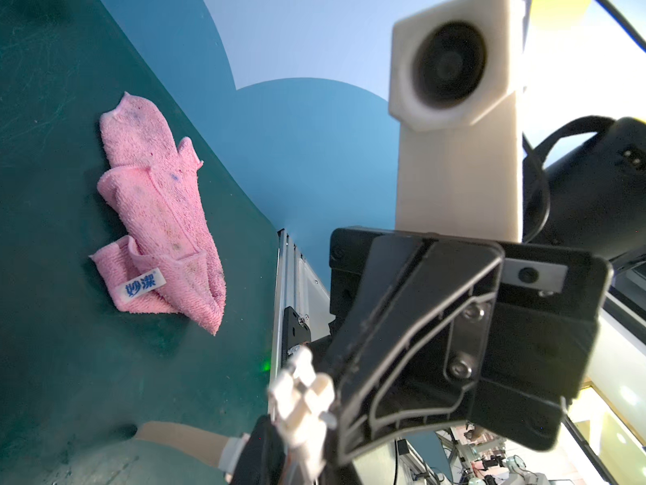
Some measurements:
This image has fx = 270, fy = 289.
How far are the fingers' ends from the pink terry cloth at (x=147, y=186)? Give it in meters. about 0.230 meters
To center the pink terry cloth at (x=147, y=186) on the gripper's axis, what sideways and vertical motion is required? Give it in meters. left by 0.132 meters / up by 0.037 meters
